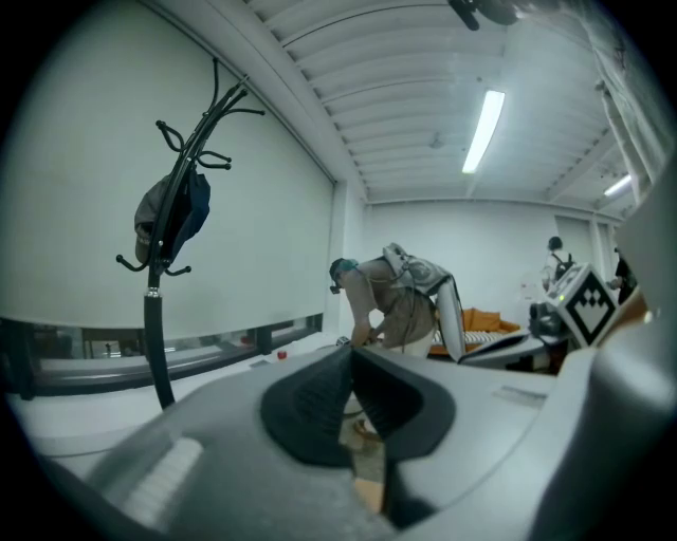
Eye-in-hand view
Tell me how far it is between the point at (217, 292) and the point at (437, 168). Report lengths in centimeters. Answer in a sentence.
The estimated distance from the point at (437, 168) to the point at (217, 292) is 319 cm.
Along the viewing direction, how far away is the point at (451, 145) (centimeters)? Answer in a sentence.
The point at (451, 145) appears at a camera distance of 164 cm.
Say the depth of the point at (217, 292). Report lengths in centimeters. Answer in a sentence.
In this image, the depth of the point at (217, 292) is roughly 83 cm.
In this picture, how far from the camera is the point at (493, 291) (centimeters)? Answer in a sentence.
The range from the camera to the point at (493, 291) is 227 cm.
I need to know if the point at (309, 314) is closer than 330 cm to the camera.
yes
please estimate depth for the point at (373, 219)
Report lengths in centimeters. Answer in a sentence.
Relative to the camera, the point at (373, 219) sits at a depth of 309 cm.
